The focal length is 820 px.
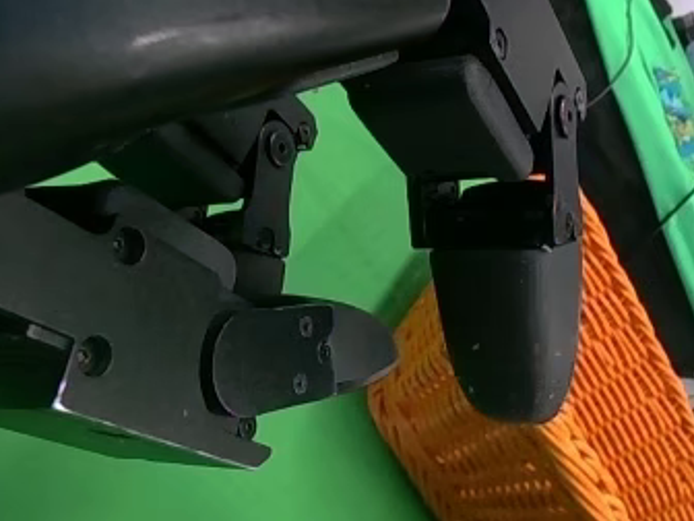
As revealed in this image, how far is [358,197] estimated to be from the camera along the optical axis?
0.404m

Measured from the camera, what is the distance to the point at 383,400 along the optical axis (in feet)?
1.122

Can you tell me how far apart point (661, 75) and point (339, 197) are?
0.737m

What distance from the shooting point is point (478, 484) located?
0.325m

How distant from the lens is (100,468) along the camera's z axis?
9.17 inches

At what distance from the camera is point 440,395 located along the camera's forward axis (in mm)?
316

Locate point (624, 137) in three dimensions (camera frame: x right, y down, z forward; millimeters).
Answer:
(313, -139, 875)

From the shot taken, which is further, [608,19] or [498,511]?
[608,19]

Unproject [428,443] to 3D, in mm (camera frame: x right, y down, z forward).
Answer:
(34, 75, 331)

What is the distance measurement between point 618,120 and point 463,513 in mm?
644

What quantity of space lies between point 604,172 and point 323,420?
0.669m

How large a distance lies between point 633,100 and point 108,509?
2.543 ft

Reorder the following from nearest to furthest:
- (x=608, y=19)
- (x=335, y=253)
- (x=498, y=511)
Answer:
(x=498, y=511) → (x=335, y=253) → (x=608, y=19)

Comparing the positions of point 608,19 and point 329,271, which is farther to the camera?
point 608,19

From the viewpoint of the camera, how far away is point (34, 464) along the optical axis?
8.57 inches

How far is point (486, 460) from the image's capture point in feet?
1.023

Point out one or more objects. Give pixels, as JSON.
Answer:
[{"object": "basket", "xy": [610, 472]}]

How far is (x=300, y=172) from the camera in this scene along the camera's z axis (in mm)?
369
